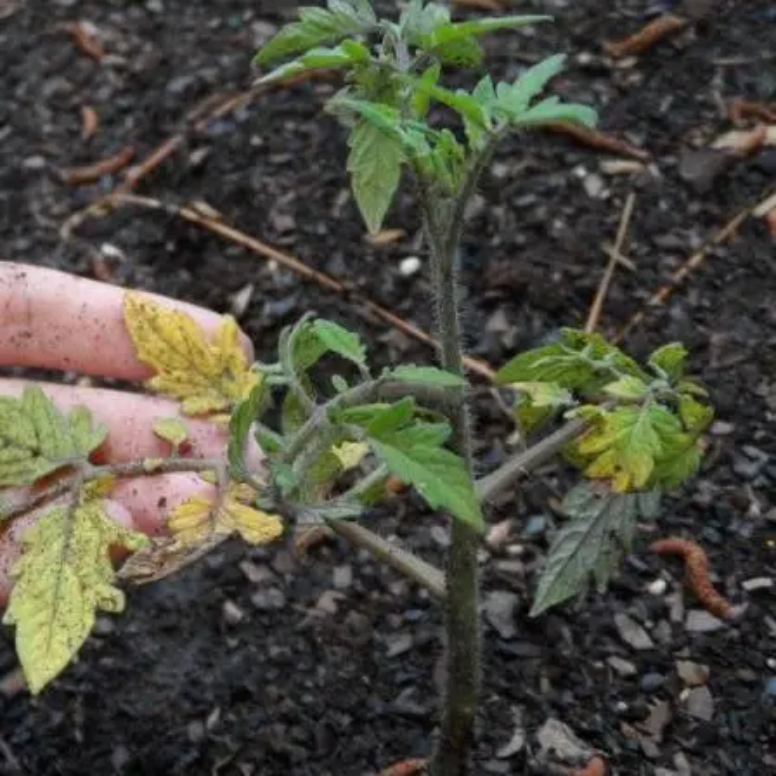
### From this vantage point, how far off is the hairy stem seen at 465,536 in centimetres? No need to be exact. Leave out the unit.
36

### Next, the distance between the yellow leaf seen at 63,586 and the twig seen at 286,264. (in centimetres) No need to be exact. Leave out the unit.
17

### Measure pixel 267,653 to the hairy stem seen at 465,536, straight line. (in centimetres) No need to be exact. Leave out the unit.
9

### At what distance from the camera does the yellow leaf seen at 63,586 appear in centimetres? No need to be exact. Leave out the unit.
36

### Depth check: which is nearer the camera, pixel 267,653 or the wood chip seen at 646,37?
pixel 267,653

